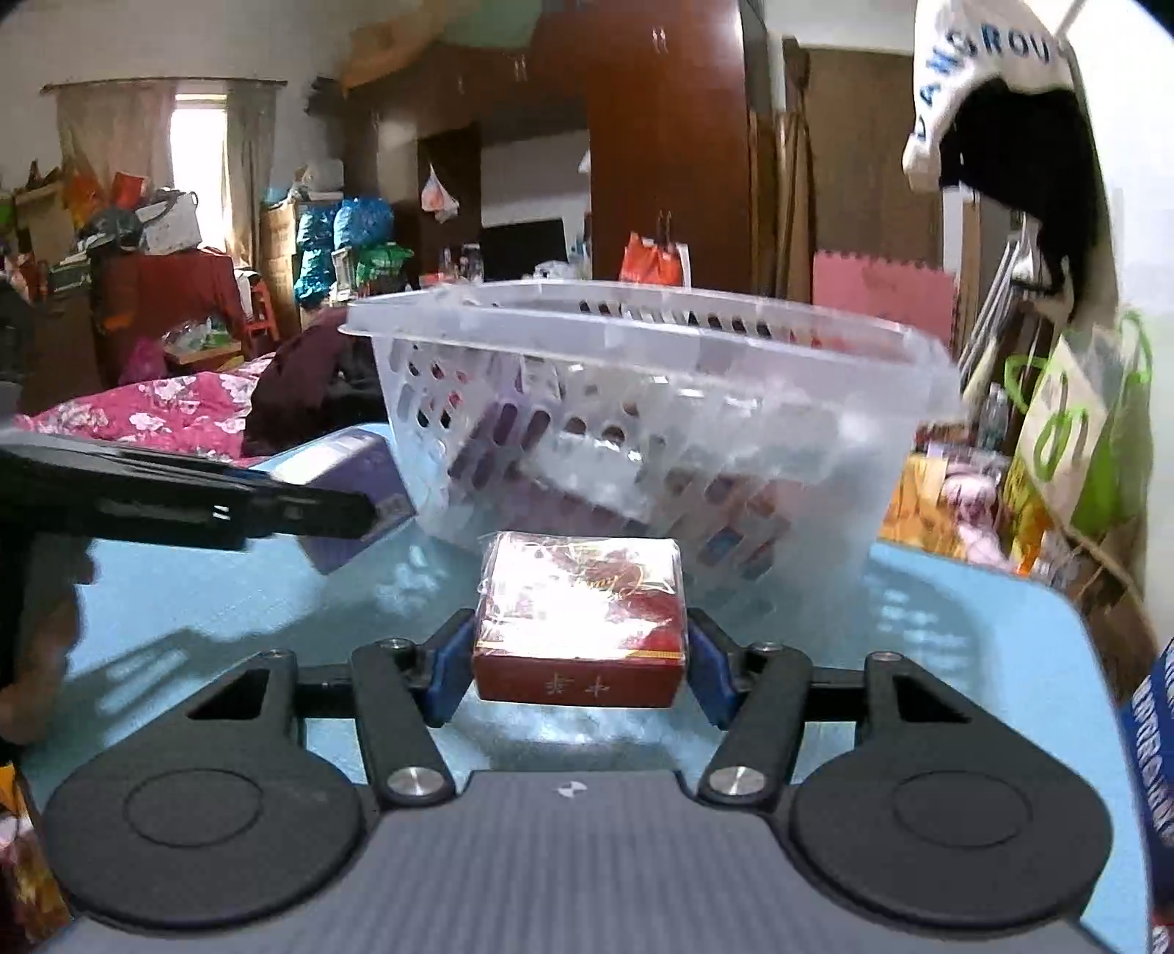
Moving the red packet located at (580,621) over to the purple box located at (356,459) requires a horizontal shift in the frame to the left.
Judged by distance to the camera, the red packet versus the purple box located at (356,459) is closer.
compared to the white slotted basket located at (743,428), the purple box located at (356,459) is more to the left in this shot.
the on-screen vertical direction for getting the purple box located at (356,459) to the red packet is down
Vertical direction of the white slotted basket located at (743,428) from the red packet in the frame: up
